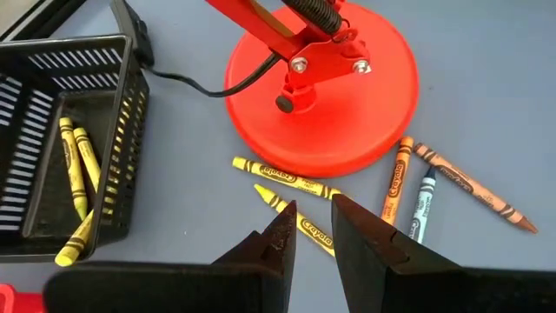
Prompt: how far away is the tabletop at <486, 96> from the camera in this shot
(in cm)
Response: Depth: 22 centimeters.

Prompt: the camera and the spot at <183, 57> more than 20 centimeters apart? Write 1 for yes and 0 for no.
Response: 1

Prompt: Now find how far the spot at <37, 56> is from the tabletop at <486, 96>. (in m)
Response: Around 0.35 meters, point to point.

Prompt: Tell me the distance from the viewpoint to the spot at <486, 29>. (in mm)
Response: The camera is 234 millimeters from the spot at <486, 29>.

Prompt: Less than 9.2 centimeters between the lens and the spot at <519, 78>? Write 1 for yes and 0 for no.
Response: 0

